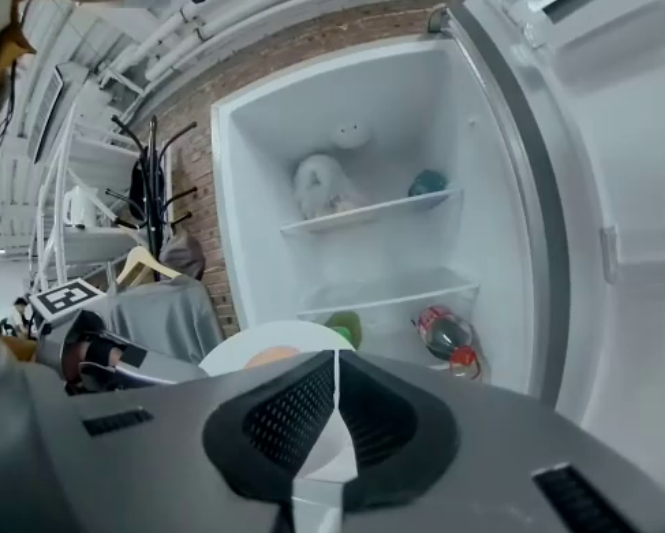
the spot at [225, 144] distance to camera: 12.6 in
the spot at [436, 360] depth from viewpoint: 18.5 in
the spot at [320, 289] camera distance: 26.2 in
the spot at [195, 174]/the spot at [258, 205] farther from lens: the spot at [195, 174]
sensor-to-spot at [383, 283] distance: 27.5 in
